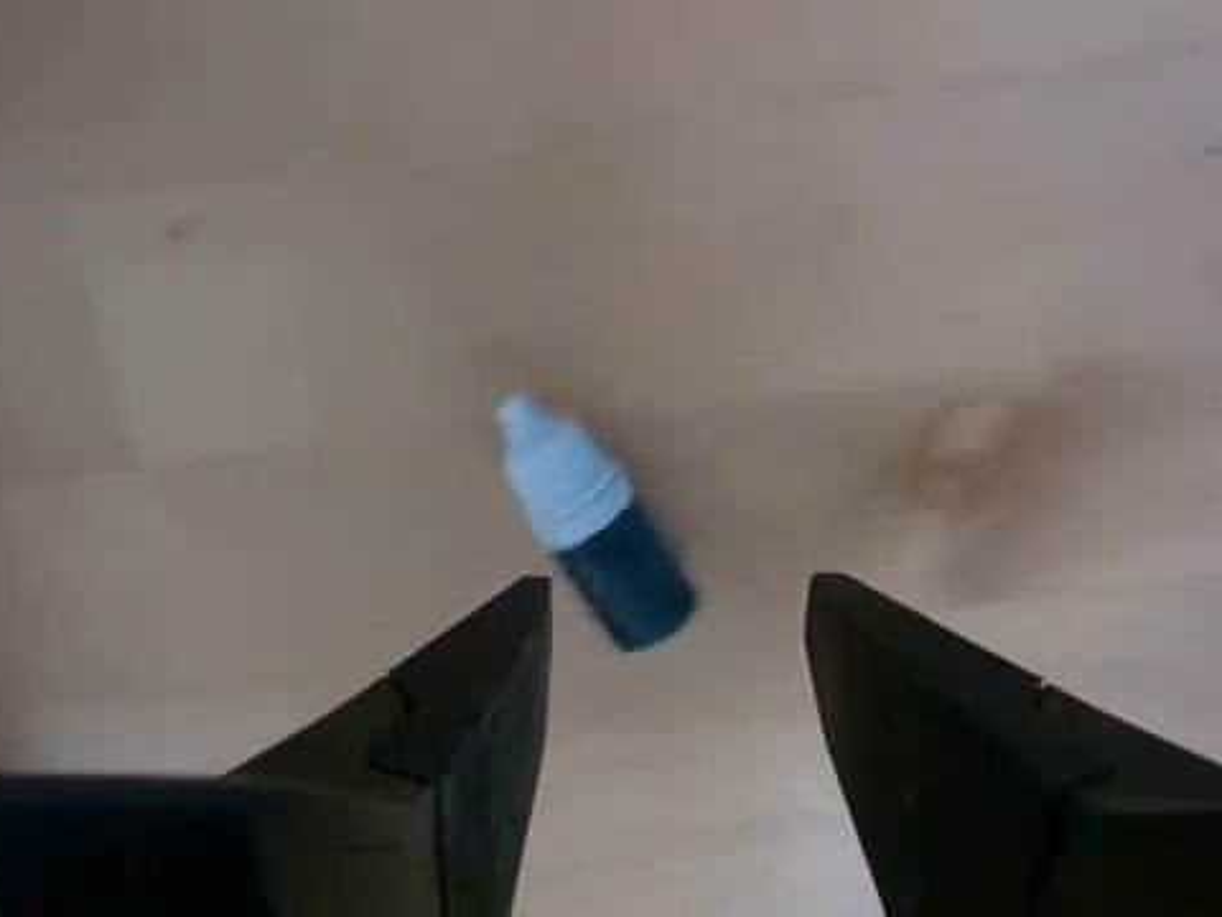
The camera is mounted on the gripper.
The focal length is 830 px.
The estimated length of the blue bottle at x=568, y=482 is 5.0 cm.
The blue bottle at x=568, y=482 is roughly 1.8 cm across.
In camera coordinates, the blue bottle at x=568, y=482 has a depth of 13.9 cm.
